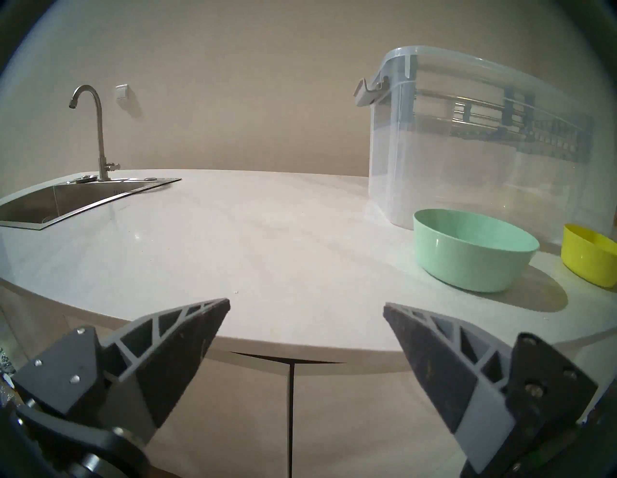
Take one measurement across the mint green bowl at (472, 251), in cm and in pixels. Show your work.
Physical size ≈ 9.5 cm
Edges: (414, 235), (525, 266)
Size in the image = √((525 − 414)² + (266 − 235)²) = 115 px
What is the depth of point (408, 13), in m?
0.867
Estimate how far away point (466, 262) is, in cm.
17.3
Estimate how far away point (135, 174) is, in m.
0.775
